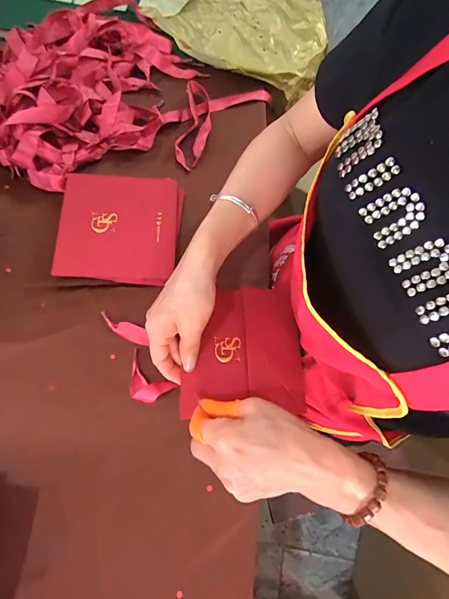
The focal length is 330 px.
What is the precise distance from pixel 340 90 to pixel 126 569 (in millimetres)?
460

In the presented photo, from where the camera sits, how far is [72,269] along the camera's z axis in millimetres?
367

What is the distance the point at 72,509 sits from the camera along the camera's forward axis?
13.04 inches

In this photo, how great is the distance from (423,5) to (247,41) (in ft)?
1.39

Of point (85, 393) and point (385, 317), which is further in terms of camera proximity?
point (85, 393)

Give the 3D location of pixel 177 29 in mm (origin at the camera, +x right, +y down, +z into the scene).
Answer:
(-78, -442, 506)

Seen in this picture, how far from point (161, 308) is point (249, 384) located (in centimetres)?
12.8

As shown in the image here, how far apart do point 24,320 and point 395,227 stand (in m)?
0.38

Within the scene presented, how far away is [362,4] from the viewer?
140.8 cm

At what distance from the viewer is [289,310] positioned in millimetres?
392

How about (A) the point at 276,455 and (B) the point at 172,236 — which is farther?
(B) the point at 172,236

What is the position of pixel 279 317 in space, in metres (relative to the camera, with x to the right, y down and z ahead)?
(0.063, 0.020, 0.387)

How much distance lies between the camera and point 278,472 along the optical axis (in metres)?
0.26

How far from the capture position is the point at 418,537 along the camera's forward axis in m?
0.25

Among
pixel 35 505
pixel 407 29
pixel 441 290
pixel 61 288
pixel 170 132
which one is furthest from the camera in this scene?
pixel 170 132

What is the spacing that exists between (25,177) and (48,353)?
0.25m

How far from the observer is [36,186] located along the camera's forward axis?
1.372 ft

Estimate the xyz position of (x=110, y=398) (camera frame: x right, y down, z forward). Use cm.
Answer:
(-13.4, 11.4, 38.3)

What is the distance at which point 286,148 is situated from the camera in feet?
1.11

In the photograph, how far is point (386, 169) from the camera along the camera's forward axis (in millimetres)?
196

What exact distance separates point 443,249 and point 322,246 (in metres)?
0.08

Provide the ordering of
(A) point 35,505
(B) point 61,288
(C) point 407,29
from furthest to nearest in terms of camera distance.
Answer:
(B) point 61,288
(A) point 35,505
(C) point 407,29
